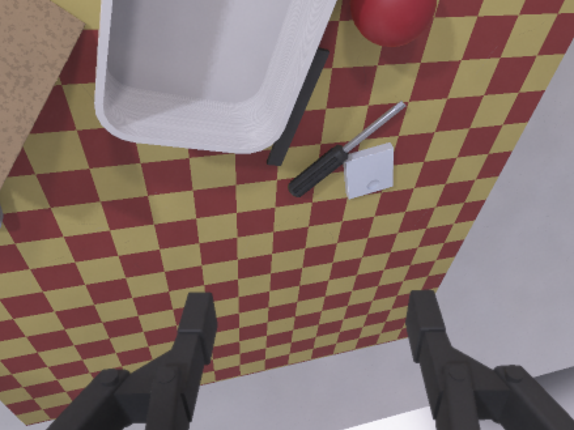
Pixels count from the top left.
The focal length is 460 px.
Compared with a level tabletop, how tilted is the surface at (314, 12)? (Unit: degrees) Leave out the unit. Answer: 90
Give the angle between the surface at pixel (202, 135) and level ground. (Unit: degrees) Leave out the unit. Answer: 90
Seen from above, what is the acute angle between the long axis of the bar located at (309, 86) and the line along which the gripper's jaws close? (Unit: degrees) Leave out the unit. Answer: 68
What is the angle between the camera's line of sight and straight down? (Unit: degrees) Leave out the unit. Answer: 51
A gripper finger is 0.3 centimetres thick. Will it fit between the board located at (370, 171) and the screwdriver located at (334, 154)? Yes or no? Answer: Yes
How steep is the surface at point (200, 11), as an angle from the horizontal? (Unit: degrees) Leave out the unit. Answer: 0
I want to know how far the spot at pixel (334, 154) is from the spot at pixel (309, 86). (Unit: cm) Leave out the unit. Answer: 8.7
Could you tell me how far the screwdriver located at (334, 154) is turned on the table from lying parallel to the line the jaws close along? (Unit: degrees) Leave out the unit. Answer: 39
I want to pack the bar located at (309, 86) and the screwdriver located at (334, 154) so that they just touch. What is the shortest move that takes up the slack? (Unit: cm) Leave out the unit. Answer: 2.5
